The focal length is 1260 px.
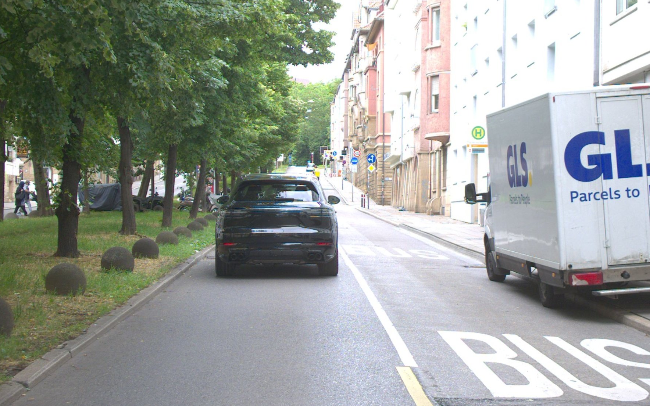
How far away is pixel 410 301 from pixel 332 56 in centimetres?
1861

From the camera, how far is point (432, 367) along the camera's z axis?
11146mm

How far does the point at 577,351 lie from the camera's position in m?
12.6

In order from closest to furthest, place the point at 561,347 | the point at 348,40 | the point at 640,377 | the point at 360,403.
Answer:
the point at 360,403
the point at 640,377
the point at 561,347
the point at 348,40

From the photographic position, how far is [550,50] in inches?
1361

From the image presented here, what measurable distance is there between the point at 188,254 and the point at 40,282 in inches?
315

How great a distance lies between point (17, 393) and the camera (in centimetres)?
870

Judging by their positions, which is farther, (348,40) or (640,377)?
(348,40)

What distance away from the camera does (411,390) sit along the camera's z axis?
982 cm

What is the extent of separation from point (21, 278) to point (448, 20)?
46.2 m

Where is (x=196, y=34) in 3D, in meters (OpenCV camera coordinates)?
(-2.01, -2.63, 19.73)

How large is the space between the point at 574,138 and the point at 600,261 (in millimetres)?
1478

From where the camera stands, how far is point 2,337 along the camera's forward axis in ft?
35.4

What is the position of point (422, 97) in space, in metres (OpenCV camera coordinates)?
(5.41, -5.77, 69.64)

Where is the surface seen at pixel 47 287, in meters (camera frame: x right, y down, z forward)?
(-3.42, 1.03, 15.47)

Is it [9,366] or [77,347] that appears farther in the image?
[77,347]

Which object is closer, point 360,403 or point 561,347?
point 360,403

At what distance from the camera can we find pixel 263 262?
751 inches

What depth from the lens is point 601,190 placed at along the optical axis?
14.9m

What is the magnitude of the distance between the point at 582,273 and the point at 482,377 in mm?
4671

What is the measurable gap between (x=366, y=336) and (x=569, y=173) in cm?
355

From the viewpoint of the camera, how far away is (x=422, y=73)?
2739 inches

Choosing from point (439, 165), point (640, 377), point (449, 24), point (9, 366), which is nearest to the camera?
point (9, 366)
